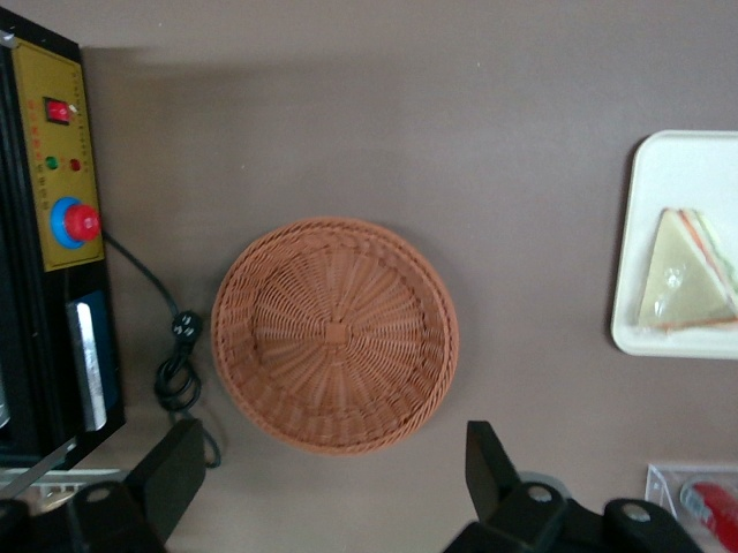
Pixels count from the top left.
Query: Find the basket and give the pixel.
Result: (334, 334)
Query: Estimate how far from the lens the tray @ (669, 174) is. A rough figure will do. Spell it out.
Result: Five hundred fifteen millimetres
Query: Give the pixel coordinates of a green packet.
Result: No green packet in this image
